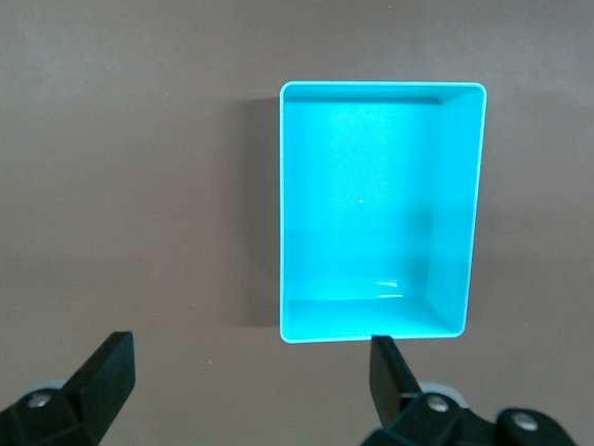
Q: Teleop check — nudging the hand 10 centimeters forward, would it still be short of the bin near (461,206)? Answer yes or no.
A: yes
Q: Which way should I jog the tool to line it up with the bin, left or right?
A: right
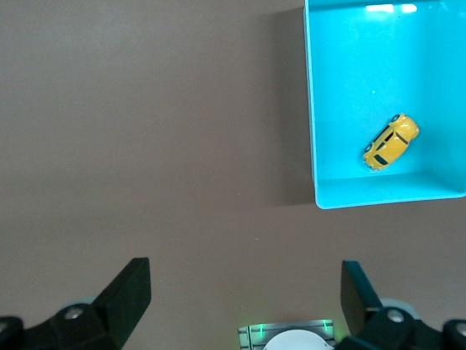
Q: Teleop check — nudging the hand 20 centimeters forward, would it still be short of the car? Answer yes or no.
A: yes
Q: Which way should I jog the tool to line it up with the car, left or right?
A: right
